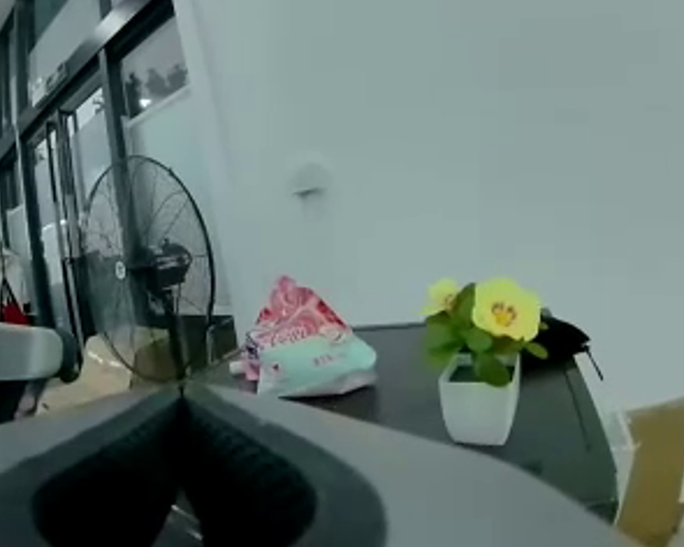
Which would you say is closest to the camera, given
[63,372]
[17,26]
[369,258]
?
[63,372]

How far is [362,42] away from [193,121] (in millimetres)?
1025

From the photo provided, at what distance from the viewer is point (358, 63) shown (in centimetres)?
96.7

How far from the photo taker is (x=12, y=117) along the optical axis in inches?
87.86

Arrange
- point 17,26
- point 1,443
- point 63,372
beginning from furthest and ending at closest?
point 17,26 > point 63,372 > point 1,443

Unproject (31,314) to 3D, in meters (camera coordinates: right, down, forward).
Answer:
(-2.734, 0.500, 2.351)

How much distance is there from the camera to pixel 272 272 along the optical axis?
119.9 centimetres

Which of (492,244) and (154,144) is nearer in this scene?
(492,244)

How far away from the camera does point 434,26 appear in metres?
0.880

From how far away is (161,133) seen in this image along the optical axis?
5.443 ft

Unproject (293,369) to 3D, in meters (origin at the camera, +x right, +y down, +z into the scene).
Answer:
(-0.059, 0.127, 0.468)

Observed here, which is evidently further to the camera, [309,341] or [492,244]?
[492,244]

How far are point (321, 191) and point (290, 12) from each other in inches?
24.10

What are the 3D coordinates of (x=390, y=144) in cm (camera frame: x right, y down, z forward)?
(15.1, -35.1, 99.5)

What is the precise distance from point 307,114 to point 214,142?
1.238ft

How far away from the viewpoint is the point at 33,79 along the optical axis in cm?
215.4

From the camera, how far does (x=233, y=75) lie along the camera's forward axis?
43.46 inches

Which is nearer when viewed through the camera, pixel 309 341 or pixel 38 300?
pixel 309 341

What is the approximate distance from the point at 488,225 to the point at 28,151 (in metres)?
3.613

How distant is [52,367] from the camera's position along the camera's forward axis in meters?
0.125

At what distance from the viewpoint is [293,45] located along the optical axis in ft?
3.319

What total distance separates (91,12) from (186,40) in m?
1.699

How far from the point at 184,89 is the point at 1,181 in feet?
9.759
